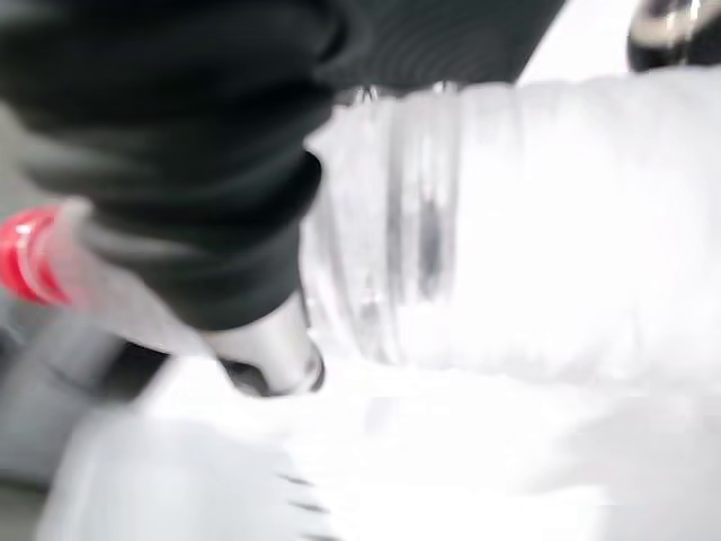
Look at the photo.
[request] Tell me the distance from the viewpoint to pixel [665, 105].
[reply] 8.4 cm
[request] How far do you reckon pixel [665, 105] is from pixel [621, 143]?
[reply] 1.4 cm
[request] What's the straight distance from pixel [331, 162] over to pixel [117, 124]?
[reply] 5.1 cm
[request] camera to pixel [621, 143] distance pls
[reply] 8.5 cm
[request] Report the point-to-point distance between pixel [241, 361] and pixel [326, 116].
[reply] 7.0 cm
